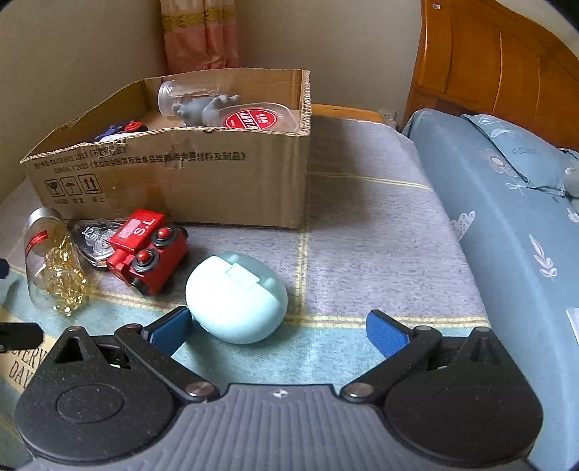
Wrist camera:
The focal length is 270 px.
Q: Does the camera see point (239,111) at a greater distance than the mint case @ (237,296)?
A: Yes
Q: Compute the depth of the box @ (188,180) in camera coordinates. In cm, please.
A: 16.4 cm
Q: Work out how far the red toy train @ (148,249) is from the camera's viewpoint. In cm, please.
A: 14.8 cm
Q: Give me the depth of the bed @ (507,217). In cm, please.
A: 40.5 cm
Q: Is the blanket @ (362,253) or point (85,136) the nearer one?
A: The blanket @ (362,253)
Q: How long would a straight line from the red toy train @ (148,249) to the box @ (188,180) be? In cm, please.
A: 5.1 cm
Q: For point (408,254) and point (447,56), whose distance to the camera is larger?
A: Point (447,56)
